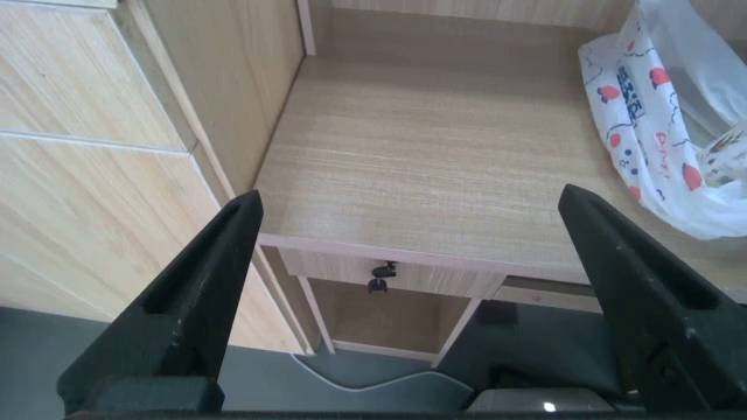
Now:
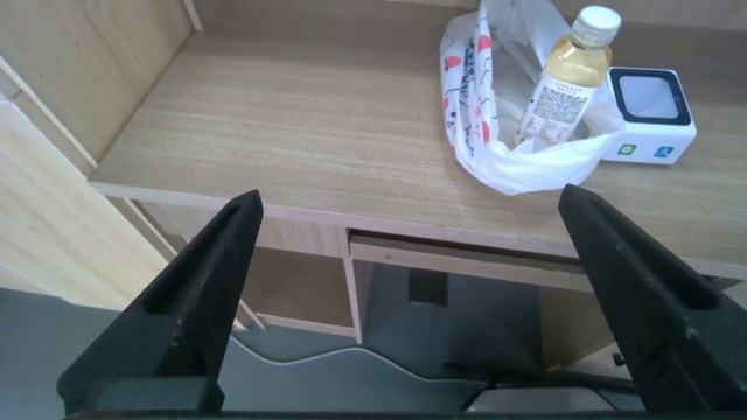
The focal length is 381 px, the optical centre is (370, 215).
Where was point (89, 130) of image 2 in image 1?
[239, 174]
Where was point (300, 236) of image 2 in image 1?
[450, 281]
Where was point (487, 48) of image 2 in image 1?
[667, 82]
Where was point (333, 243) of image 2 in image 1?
[482, 287]
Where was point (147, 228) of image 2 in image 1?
[266, 269]
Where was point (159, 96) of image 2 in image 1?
[289, 129]
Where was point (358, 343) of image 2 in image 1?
[433, 367]
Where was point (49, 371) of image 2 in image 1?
hidden
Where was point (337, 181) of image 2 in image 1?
[509, 227]
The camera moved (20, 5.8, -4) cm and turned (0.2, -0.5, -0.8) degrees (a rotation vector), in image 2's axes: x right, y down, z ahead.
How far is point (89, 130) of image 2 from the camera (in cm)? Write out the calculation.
Same point in image 1: (239, 174)
Lens distortion: small
Corrected for the turn = (239, 174) rotated by (-0.2, 0.5, 0.8) degrees = (243, 174)
Disparity in x = 243 - 89 = 154 px
Pixels from centre = 243 - 370 = -127 px
Depth = (focal length * move right - pixels from centre * move ahead) / disparity = (381 * 20 - (-127) * (-4)) / 154 = (7620 - 508) / 154 = 7112 / 154 = 46.2 cm
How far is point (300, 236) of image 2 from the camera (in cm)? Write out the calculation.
Same point in image 1: (450, 281)
Lens distortion: small
Corrected for the turn = (450, 281) rotated by (-0.2, 0.5, 0.8) degrees = (453, 284)
Disparity in x = 453 - 300 = 153 px
Pixels from centre = 453 - 370 = 83 px
Depth = (focal length * move right - pixels from centre * move ahead) / disparity = (381 * 20 - 83 * (-4)) / 153 = (7620 - (-332)) / 153 = 7952 / 153 = 52.0 cm
